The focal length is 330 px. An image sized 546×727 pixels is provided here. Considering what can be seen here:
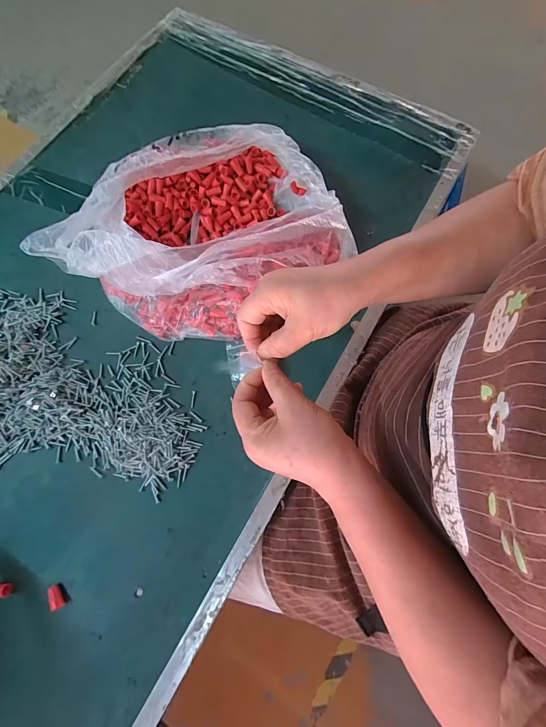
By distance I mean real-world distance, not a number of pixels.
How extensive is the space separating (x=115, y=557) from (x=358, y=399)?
0.327m

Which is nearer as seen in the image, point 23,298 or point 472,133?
point 23,298

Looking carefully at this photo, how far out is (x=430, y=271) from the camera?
278 millimetres

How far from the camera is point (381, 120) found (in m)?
0.536

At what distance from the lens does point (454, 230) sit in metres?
0.282

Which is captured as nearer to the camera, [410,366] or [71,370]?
[410,366]

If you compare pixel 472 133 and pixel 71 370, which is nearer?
pixel 71 370

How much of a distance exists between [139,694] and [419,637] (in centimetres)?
29.9

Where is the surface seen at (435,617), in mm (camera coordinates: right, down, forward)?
(109, 170, 225)

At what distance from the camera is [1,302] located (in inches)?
18.27

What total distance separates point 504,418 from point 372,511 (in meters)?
0.119

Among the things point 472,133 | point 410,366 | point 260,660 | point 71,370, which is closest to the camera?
point 410,366

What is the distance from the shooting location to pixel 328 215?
0.415 metres

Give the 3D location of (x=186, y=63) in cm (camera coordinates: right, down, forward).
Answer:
(-15.2, -53.1, 58.1)

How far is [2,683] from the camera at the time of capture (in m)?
0.350

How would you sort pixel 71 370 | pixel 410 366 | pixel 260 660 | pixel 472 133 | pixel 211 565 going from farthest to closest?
pixel 260 660 > pixel 472 133 > pixel 71 370 > pixel 211 565 > pixel 410 366

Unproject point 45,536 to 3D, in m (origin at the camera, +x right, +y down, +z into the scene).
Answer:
(-0.255, 0.194, 0.389)

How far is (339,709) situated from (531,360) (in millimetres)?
1286

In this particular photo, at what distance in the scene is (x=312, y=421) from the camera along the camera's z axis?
261mm

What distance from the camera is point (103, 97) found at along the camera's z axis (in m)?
0.559

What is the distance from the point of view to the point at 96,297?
462 millimetres

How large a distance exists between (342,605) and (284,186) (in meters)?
0.511

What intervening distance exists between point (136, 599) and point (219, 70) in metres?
0.796
